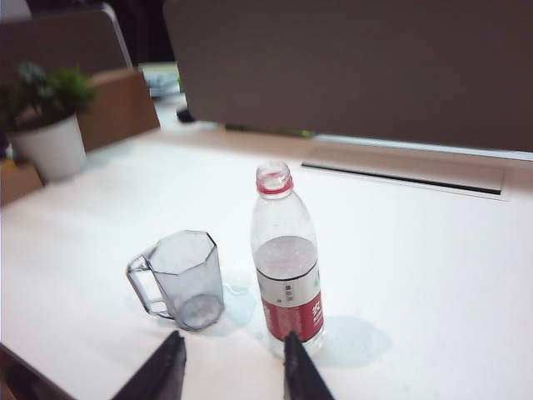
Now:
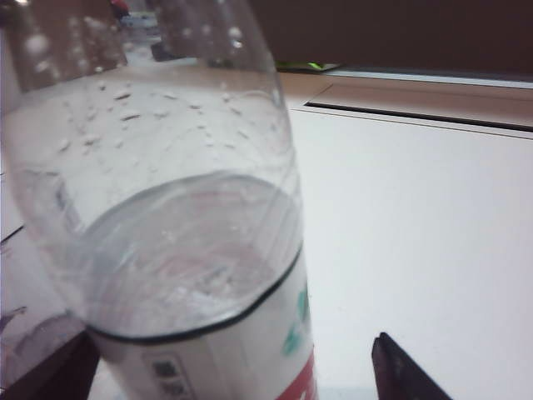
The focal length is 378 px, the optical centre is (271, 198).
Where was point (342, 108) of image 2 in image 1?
[324, 168]
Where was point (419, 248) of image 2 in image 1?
[366, 257]
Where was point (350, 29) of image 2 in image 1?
[326, 112]
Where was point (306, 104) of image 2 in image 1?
[301, 164]
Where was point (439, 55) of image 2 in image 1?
[385, 130]
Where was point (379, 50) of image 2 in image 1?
[346, 125]
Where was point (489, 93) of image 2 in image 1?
[416, 156]
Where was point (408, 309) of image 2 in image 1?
[359, 286]
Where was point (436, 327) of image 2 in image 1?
[371, 292]
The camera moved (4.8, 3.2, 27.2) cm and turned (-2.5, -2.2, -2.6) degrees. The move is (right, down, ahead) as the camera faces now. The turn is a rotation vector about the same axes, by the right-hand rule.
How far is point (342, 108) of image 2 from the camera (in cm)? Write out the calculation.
In image 1: (324, 168)
Lens distortion: small
Without the rotation = (324, 168) rotated by (2.5, 2.2, 2.6) degrees = (341, 154)
Parallax in y = 154 - 108 = 46 px
Pixels from centre = 154 - 198 = -44 px
Depth = (focal length * move down - pixels from centre * move ahead) / parallax = (378 * 3.2 - (-44) * 27.2) / 46 = (1209.6 - (-1196.8)) / 46 = 2406.4 / 46 = 52.3 cm
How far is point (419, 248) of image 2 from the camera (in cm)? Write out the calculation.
In image 1: (366, 257)
Lens distortion: small
Without the rotation = (366, 257) rotated by (2.5, 2.2, 2.6) degrees = (379, 245)
Parallax in x = 379 - 419 = -40 px
Pixels from centre = 379 - 271 = 108 px
Depth = (focal length * move right - pixels from centre * move ahead) / parallax = (378 * 4.8 - 108 * 27.2) / (-40) = (1814.4 - 2937.6) / (-40) = -1123.2 / (-40) = 28.1 cm
